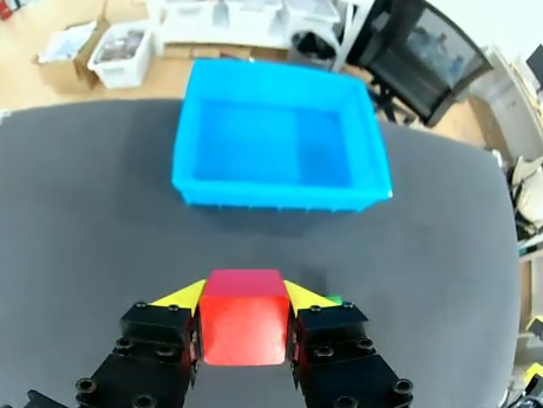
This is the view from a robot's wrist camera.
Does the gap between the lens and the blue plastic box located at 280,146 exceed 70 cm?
No.
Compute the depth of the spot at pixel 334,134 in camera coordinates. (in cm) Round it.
35 cm.
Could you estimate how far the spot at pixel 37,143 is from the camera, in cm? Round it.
24 cm.
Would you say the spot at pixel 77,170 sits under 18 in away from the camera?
Yes.
